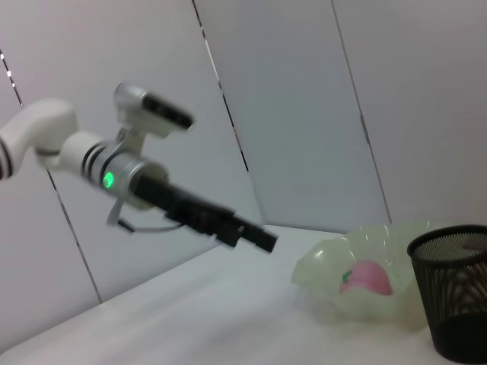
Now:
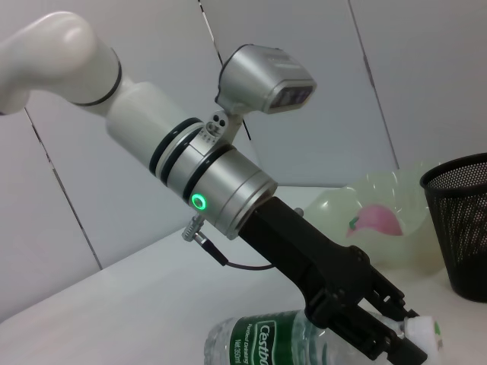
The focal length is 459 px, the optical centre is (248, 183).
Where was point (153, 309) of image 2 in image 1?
[152, 349]
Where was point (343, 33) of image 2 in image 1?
[342, 94]
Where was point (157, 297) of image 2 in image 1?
[157, 337]
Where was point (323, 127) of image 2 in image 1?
[320, 175]
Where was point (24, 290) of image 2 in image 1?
[26, 320]
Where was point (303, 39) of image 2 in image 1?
[304, 94]
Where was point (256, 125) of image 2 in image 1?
[256, 166]
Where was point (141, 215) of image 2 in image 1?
[142, 250]
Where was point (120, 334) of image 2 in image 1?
out of view
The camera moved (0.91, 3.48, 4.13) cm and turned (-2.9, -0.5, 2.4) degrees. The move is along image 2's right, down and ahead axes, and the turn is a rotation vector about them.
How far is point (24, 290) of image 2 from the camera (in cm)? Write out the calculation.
Same point in image 1: (26, 320)
Lens distortion: small
Without the rotation = (26, 320) rotated by (2.9, 0.5, -2.4) degrees = (39, 303)
Shift in x = 39 - 24 = 15 px
Pixels from centre = 39 - 248 = -209 px
Depth = (focal length * move right - pixels from centre * move ahead) / shift = (459 * 0.91 - (-209) * 4.13) / 15 = (417.69 - (-863.17)) / 15 = 1280.86 / 15 = 85.4 cm
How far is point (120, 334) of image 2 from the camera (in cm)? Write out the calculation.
Same point in image 1: out of view, so can't triangulate
Depth: about 58.2 cm
